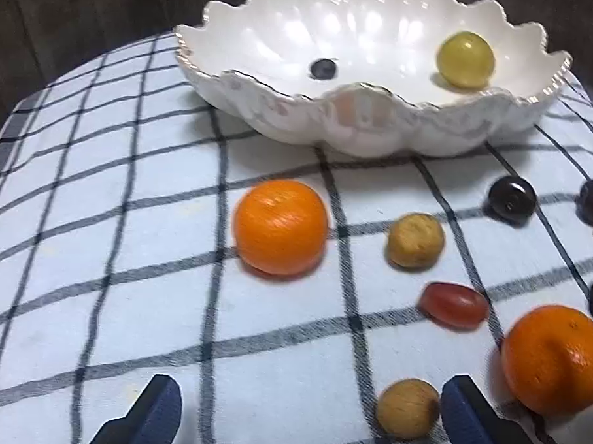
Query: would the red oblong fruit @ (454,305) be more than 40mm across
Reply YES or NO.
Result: NO
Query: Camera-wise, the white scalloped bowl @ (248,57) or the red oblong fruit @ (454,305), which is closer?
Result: red oblong fruit
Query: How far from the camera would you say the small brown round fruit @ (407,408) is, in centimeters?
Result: 12.7
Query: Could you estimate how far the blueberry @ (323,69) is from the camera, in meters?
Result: 0.291
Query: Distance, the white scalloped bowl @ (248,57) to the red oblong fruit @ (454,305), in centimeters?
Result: 26.5
